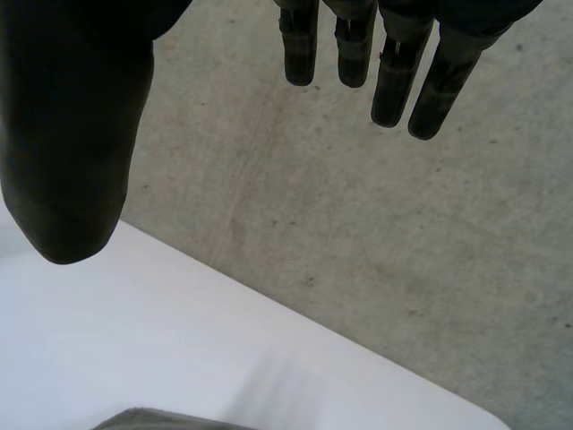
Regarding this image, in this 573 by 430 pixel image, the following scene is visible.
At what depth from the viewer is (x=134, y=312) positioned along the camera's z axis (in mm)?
520

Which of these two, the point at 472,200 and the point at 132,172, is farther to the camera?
the point at 132,172

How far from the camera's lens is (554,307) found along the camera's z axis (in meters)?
0.594

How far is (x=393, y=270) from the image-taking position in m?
0.664

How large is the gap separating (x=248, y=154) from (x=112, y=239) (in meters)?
0.325

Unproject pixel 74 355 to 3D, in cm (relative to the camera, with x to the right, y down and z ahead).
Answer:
(-24.0, 16.5, 40.3)

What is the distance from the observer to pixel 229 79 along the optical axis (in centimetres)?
70.8

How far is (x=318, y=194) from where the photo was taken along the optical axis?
68.7 centimetres

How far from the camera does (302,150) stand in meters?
0.686

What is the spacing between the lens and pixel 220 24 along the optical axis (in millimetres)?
699

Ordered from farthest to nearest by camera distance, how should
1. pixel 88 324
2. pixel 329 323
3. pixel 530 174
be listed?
pixel 329 323 > pixel 530 174 > pixel 88 324

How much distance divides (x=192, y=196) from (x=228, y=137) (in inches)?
5.98

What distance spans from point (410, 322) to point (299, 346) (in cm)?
22.1

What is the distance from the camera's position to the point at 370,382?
1.943 ft

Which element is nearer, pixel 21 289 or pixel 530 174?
pixel 21 289

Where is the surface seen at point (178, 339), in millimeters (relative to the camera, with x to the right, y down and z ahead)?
(-148, 181, 498)

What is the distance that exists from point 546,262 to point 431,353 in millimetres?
256

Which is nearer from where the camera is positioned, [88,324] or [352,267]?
[88,324]

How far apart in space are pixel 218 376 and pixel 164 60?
0.627 meters

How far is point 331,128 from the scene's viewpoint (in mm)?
666

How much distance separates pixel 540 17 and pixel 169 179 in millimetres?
732

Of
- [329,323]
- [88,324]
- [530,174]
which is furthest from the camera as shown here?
[329,323]

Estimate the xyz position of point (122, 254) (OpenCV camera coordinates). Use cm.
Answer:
(-30.6, 8.1, 66.8)
